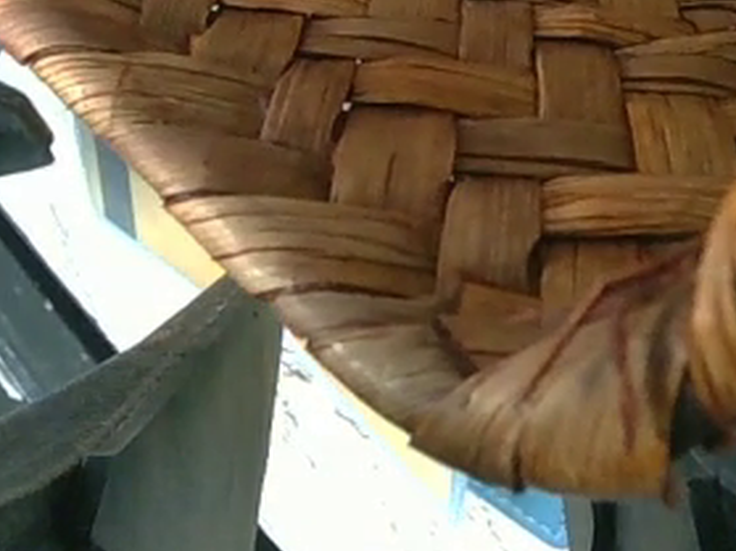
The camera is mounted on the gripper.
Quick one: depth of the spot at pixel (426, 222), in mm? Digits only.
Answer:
65
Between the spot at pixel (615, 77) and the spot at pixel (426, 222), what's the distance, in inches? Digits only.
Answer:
1.0
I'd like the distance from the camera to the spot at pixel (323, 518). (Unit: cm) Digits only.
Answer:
26.2
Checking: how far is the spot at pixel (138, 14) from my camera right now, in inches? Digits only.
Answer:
3.1
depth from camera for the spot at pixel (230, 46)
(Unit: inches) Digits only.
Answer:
3.1
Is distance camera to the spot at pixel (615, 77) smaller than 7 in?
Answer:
Yes
